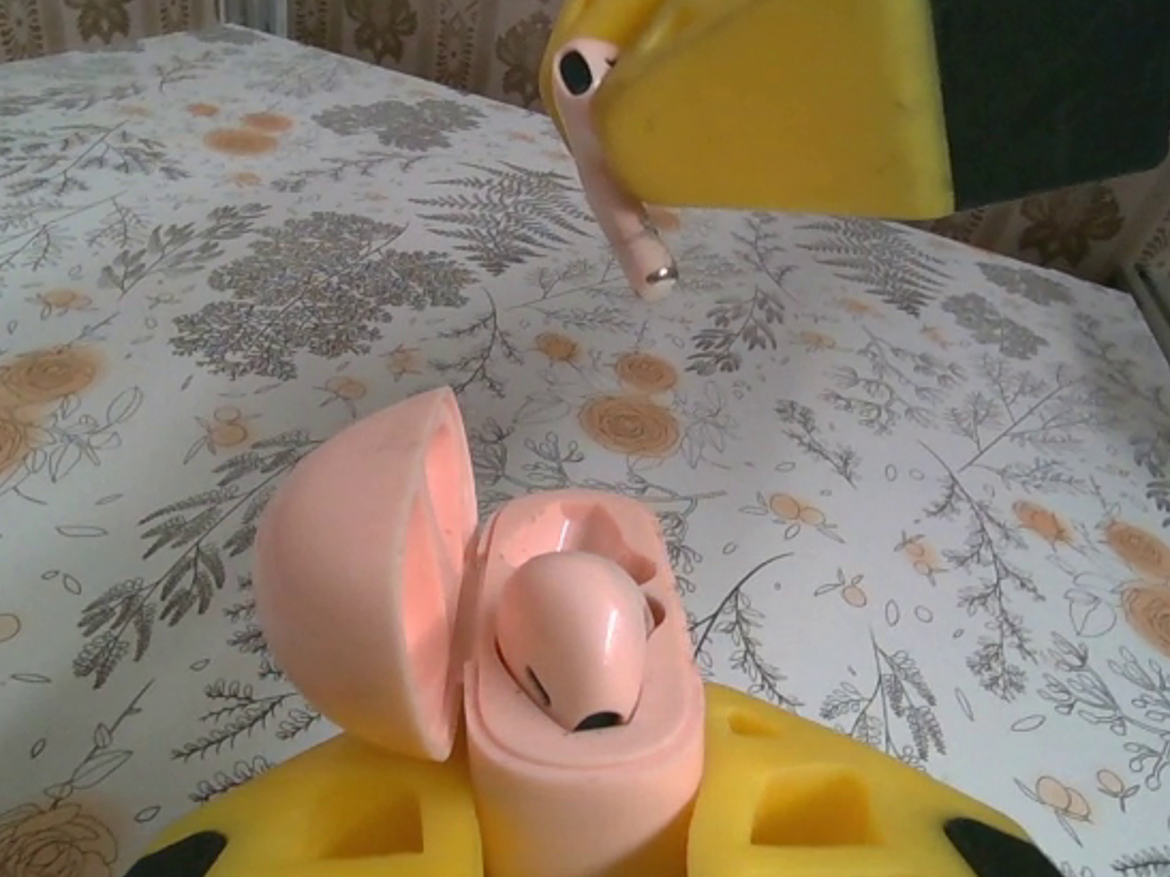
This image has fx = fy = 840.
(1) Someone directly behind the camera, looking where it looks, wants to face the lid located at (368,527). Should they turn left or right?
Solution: left
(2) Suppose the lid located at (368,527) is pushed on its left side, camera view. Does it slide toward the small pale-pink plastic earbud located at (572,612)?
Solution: yes
